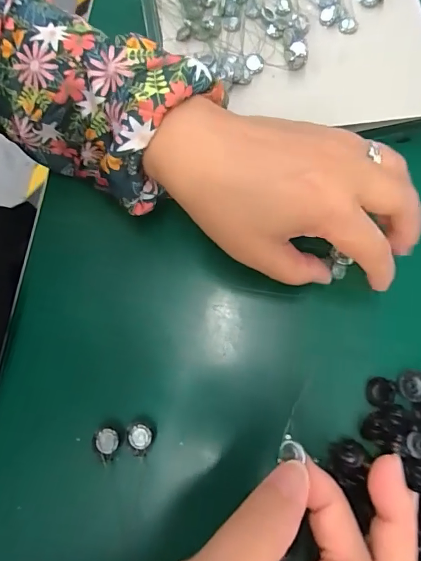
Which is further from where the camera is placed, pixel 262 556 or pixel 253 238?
pixel 253 238

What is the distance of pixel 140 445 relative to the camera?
0.807 feet

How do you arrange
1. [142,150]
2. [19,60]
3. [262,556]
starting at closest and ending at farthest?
[262,556]
[142,150]
[19,60]

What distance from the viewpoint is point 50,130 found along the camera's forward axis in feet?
0.812

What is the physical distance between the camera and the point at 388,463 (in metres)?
0.190

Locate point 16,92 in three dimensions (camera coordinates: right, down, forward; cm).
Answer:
(-11.4, -11.1, 24.0)

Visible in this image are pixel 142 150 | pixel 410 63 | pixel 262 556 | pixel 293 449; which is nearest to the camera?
pixel 262 556

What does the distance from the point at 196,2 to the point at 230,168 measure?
192 mm

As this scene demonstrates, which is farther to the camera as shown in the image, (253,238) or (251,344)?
(251,344)

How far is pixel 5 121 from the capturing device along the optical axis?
0.838 feet

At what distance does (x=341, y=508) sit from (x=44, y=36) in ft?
0.901

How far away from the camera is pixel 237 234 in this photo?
210mm

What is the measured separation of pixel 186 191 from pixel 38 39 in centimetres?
13.1

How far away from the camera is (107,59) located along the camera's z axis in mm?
212

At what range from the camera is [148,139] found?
7.93 inches

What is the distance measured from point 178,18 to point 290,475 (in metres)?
0.313

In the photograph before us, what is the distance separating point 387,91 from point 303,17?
0.274ft

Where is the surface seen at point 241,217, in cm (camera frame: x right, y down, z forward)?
(1.5, -3.1, 20.3)

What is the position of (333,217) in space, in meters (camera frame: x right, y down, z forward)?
(0.055, -0.029, 0.188)

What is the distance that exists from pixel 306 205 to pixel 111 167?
0.098 m

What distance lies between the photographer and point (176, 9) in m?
0.307

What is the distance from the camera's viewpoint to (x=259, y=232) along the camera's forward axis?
20.5 cm

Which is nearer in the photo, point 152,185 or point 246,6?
point 152,185
